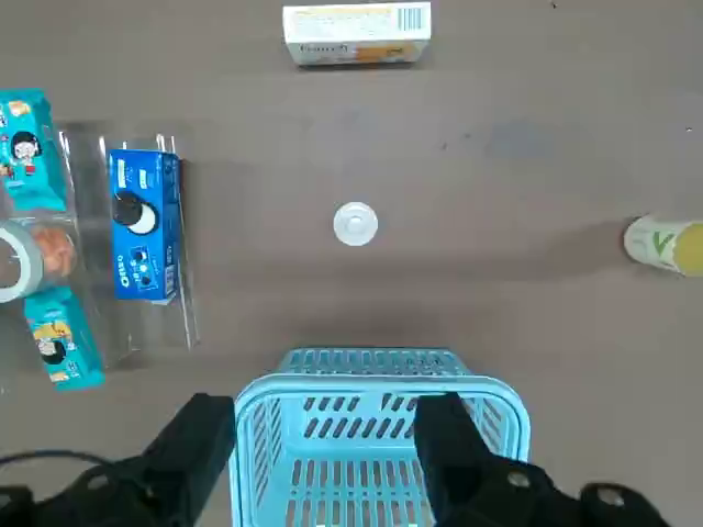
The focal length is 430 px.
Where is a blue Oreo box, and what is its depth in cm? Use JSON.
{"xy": [145, 176], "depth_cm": 47.8}
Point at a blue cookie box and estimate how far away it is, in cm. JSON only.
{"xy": [33, 180], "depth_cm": 43.7}
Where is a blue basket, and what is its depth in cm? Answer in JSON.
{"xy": [323, 456], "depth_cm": 63.4}
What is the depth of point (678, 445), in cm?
65.5
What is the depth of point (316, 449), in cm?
64.1
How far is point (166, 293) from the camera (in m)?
0.51
